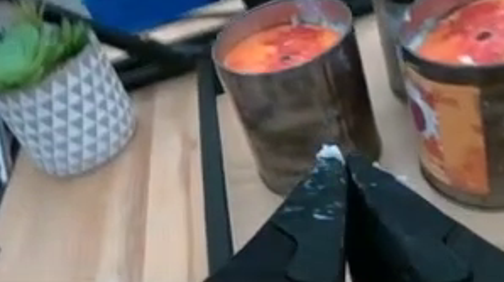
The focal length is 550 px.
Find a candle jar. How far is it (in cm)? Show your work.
Pixel: (286, 51)
Edges: (237, 113), (360, 65)
Apparent size = sqrt((360 - 237)^2 + (113 - 65)^2) = 132 px
Real size ≈ 6.9 cm
Depth = focal length * real size / apparent size = 550 * 6.9 / 132 = 28.8 cm
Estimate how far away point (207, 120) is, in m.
0.341
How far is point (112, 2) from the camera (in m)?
2.328
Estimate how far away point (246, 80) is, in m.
0.270
